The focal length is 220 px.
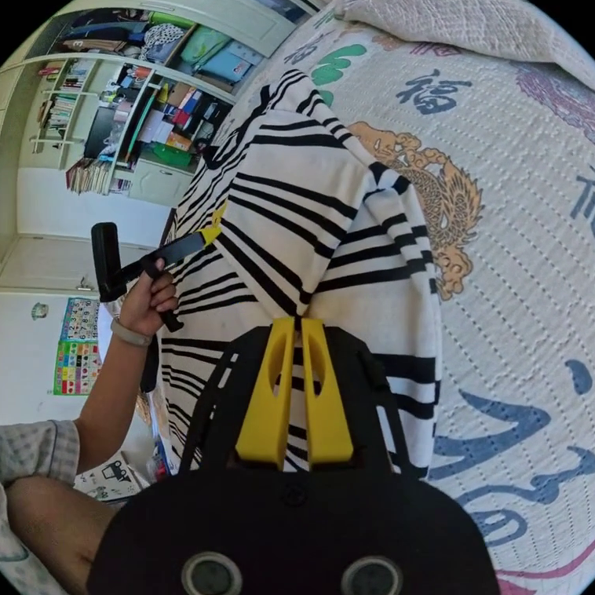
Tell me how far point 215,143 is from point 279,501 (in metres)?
0.55

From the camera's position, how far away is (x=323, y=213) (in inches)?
5.63

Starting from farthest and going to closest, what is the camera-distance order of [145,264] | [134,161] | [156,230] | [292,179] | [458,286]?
[156,230]
[134,161]
[145,264]
[292,179]
[458,286]

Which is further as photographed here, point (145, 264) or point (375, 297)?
point (145, 264)

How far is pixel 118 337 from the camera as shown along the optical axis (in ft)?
0.82

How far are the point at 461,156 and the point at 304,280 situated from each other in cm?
12.3

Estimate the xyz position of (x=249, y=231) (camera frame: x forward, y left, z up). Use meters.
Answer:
(0.207, 0.046, 0.064)

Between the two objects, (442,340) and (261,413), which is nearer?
(261,413)

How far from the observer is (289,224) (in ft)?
0.55

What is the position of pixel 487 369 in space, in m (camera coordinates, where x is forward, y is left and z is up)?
(0.070, -0.082, -0.028)

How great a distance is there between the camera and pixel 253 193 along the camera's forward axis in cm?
21.2

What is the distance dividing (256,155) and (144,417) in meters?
1.37

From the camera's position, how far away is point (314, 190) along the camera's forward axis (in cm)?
15.3

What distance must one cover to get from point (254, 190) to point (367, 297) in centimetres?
16.6

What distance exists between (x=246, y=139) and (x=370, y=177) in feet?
0.72

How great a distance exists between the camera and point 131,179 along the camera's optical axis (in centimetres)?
131.0

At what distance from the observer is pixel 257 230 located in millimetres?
198

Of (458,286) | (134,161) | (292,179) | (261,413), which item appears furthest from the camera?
(134,161)

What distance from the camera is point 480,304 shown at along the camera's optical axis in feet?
0.26

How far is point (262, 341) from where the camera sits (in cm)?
9.8

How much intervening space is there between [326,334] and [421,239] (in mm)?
67

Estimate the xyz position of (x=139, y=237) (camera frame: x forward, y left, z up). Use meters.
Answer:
(2.098, 1.765, 0.723)

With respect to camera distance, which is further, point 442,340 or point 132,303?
point 132,303
